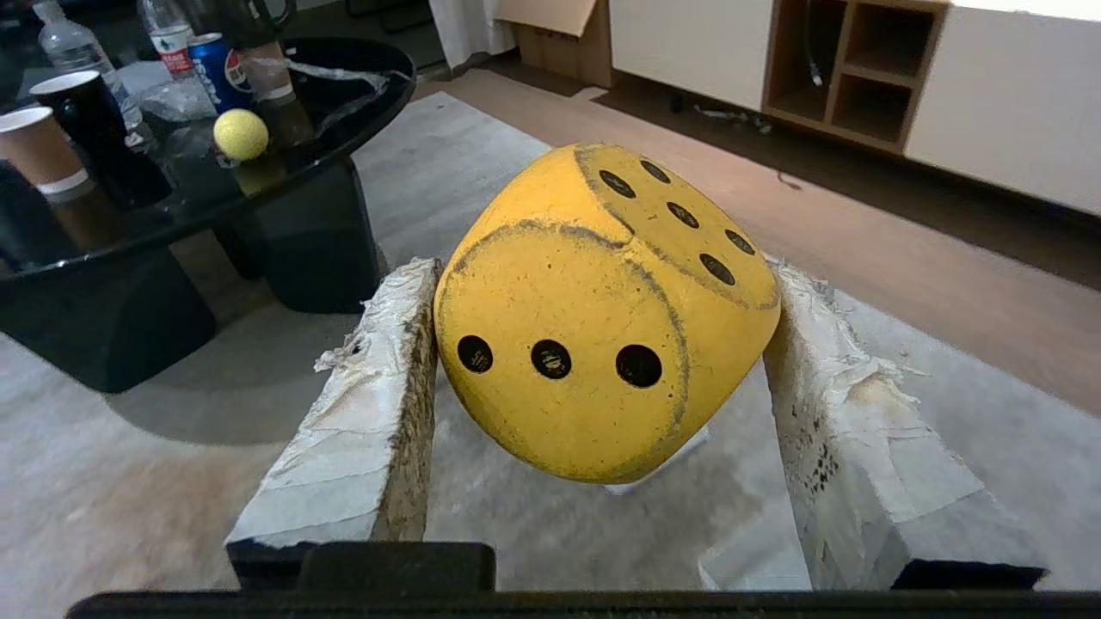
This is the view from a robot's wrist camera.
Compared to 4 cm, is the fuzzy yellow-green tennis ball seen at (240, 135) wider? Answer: Yes.
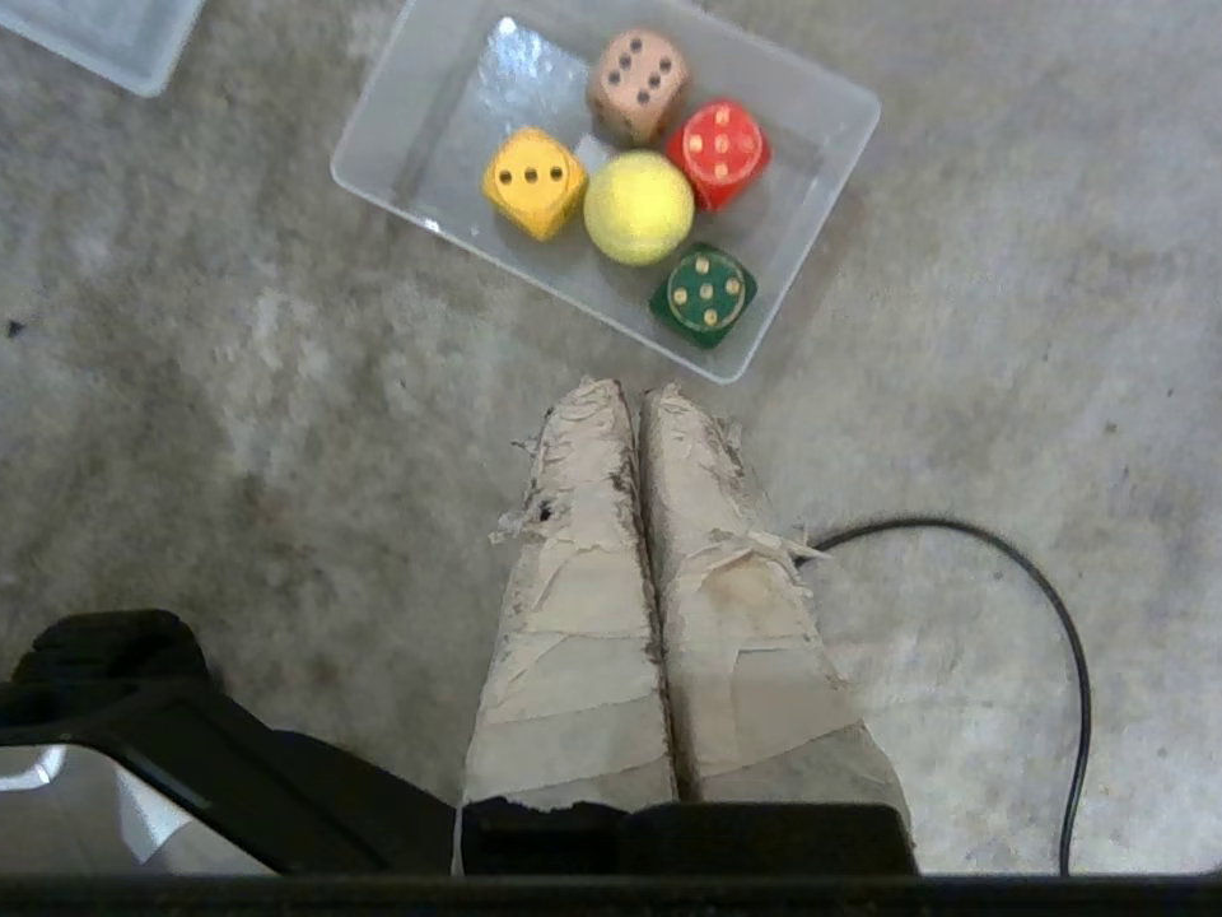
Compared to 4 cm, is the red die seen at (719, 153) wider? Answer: Yes.
